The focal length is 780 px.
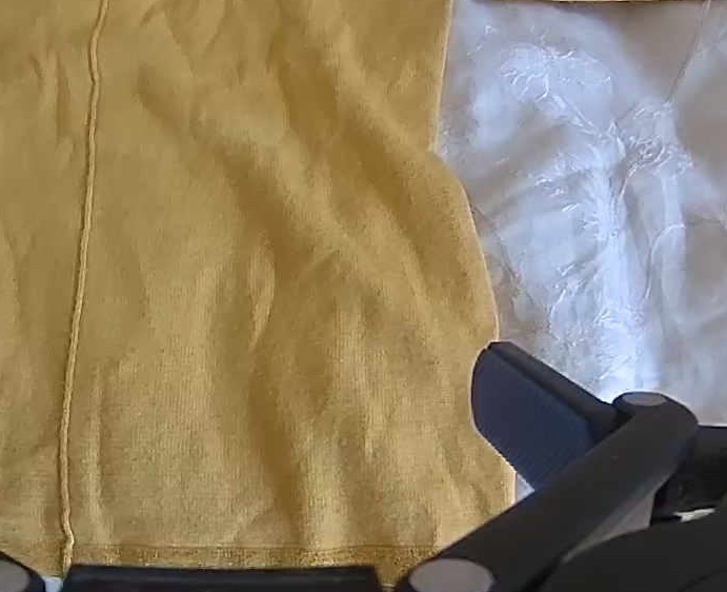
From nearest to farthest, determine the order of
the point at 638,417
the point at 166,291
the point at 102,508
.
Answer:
the point at 638,417, the point at 102,508, the point at 166,291

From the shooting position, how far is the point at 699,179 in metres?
0.349

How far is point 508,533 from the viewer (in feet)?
0.230

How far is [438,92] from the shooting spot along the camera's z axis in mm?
367

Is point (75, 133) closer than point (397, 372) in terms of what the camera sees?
No

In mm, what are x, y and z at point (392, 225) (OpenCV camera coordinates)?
(13, -30, 337)

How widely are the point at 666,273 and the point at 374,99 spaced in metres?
0.158

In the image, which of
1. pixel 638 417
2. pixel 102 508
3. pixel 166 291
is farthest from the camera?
pixel 166 291

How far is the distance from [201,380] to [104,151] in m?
0.124

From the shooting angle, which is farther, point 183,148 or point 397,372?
point 183,148

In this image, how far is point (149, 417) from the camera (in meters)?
0.304

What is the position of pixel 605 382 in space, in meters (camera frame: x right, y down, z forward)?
(0.100, 0.037, 0.310)

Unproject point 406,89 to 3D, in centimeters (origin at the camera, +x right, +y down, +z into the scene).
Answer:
(2.2, -9.8, 36.6)

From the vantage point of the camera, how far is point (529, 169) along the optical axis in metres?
0.350

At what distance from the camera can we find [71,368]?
31.0cm

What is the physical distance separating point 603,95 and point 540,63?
3.6cm

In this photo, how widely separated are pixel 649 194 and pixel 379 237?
129 mm

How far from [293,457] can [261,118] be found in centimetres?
15.9

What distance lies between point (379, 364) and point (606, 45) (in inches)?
8.24

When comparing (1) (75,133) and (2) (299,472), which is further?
(1) (75,133)

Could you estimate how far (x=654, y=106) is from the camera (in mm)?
366

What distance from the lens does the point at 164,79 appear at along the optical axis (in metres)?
0.368

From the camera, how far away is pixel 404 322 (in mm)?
317
